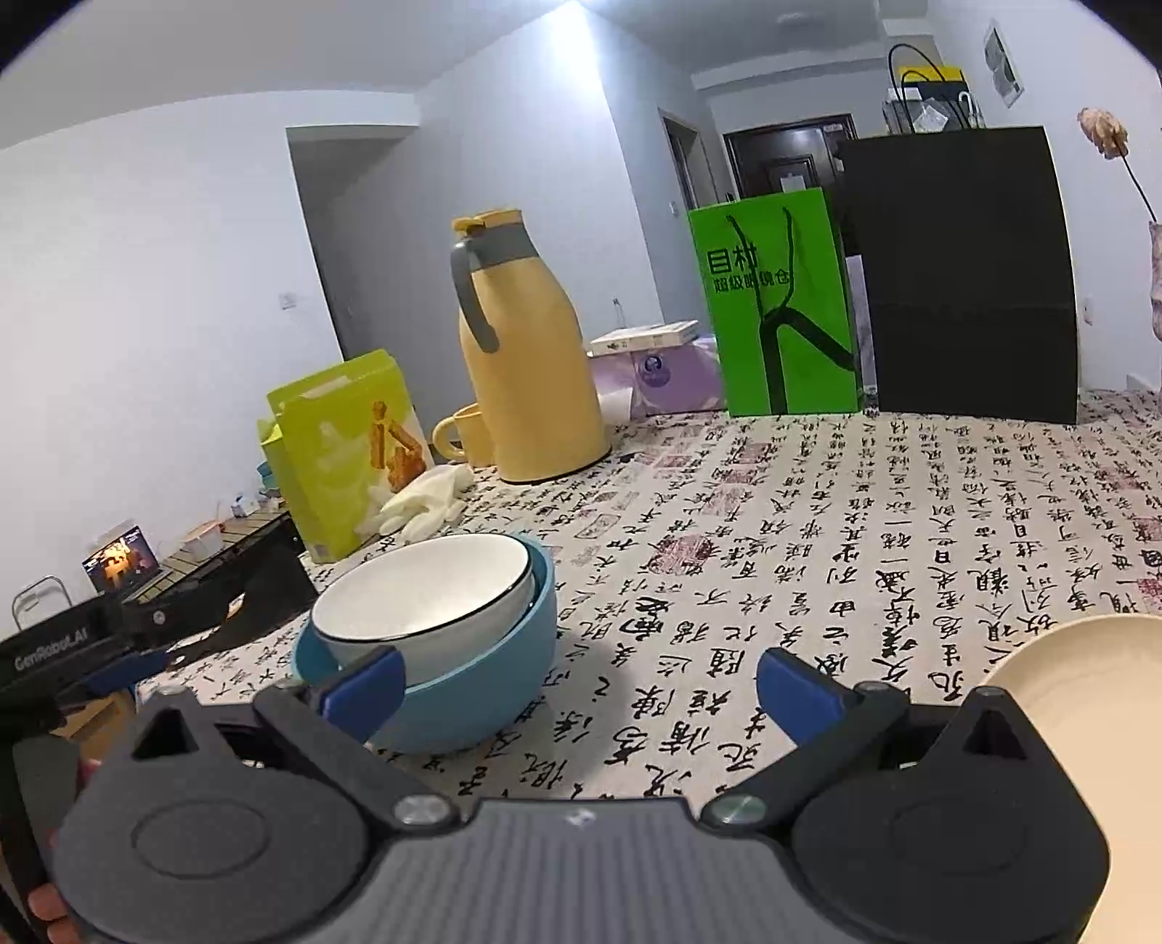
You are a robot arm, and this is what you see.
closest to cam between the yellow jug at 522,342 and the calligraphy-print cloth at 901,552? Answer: The calligraphy-print cloth
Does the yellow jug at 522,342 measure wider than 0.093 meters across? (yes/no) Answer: Yes
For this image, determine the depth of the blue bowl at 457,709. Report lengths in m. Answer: 0.228 meters
